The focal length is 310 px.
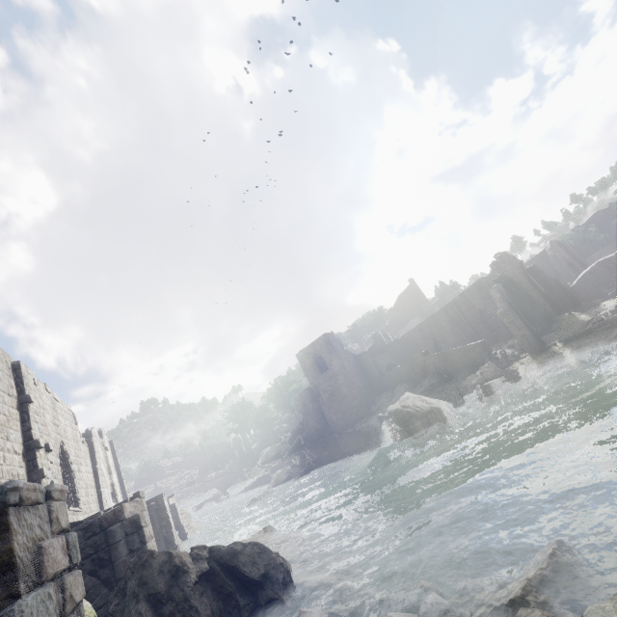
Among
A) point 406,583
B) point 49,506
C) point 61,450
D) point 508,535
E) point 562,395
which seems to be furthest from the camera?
point 562,395

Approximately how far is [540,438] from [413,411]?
8.00 metres

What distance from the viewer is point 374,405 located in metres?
36.4

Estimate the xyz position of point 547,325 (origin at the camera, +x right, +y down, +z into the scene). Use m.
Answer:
(19.24, 1.36, 24.88)

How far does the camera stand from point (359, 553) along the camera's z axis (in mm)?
9992

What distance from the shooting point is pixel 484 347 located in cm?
2644

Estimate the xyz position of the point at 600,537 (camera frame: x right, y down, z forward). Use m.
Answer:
(5.90, 4.63, 6.24)

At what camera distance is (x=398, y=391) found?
112ft

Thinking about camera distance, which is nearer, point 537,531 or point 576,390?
point 537,531

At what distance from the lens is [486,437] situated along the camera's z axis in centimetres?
1664

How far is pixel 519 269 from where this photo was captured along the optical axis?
28094 millimetres

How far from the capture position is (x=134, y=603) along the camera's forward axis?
6.72 m

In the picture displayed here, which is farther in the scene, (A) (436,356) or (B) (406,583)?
(A) (436,356)

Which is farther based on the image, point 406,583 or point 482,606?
point 406,583

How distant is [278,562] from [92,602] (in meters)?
6.65

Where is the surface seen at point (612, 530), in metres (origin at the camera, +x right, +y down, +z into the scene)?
(6.33, 4.62, 6.42)

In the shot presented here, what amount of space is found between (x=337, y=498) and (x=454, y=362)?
55.1 ft

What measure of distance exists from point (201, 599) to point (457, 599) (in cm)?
541

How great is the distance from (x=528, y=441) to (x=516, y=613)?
12323mm

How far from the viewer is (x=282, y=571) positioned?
25.3 feet

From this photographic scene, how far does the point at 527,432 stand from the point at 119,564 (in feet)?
58.1

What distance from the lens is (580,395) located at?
15.1m

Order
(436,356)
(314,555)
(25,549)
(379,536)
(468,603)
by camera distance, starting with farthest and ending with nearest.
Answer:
(436,356), (379,536), (314,555), (468,603), (25,549)
